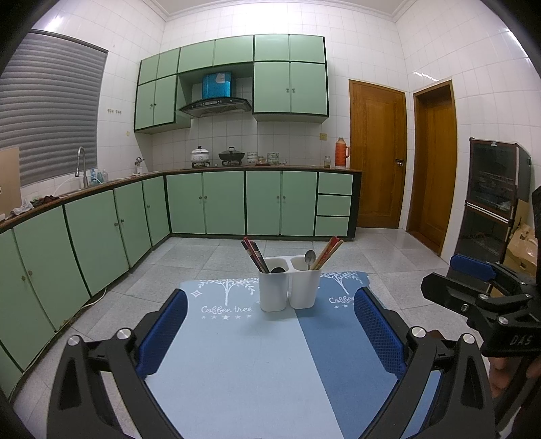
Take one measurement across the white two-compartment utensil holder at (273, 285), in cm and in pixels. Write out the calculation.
Physical size ≈ 13.6 cm
Opposite edges: (272, 311), (274, 257)
Apparent size = √((274 − 272)² + (311 − 257)²) = 54 px
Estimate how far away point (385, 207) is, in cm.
257.2
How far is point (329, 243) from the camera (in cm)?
41.9
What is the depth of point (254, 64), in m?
1.684
